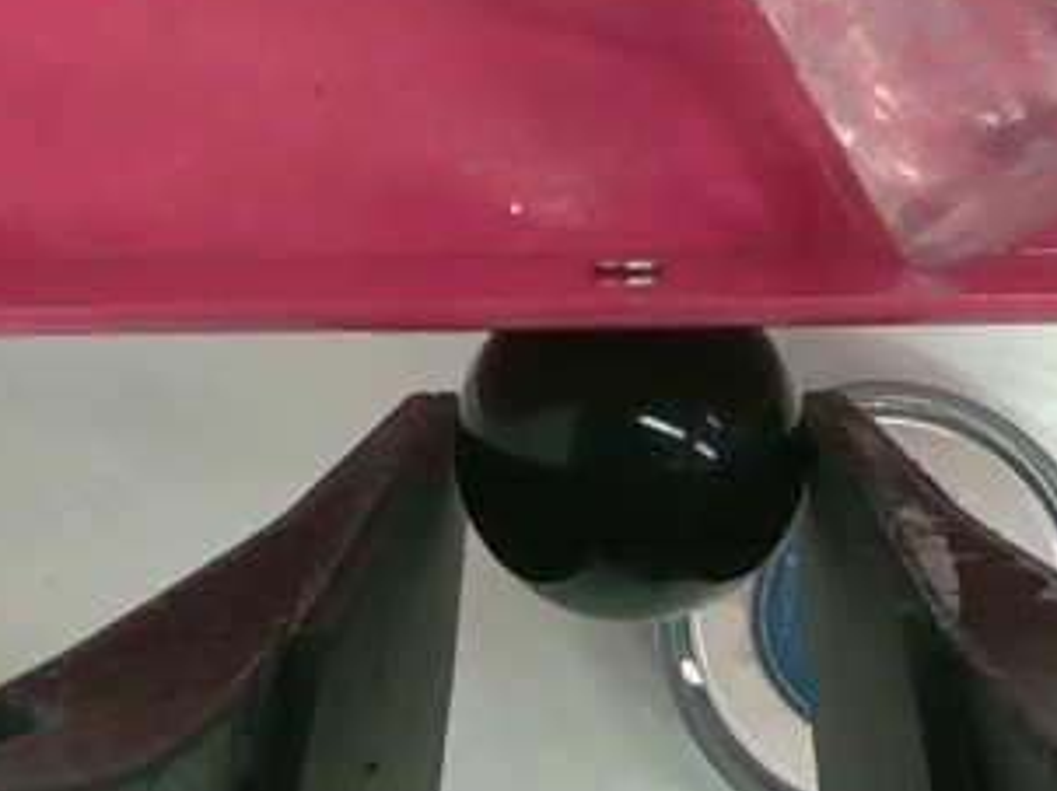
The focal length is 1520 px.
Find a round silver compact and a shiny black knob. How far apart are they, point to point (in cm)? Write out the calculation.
Round silver compact: at (729, 649), depth ≈ 20.9 cm
Shiny black knob: at (628, 425), depth ≈ 12.4 cm
Gap in the image plane ≈ 4.4 cm
Depth gap = 20.9 − 12.4 = 8.5 cm
Distance = √(gap in the image plane² + depth gap²) = √(4.4² + 8.5²) = 9.6 cm
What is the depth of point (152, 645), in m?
0.086
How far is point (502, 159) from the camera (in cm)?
14.8
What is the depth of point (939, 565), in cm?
9.8
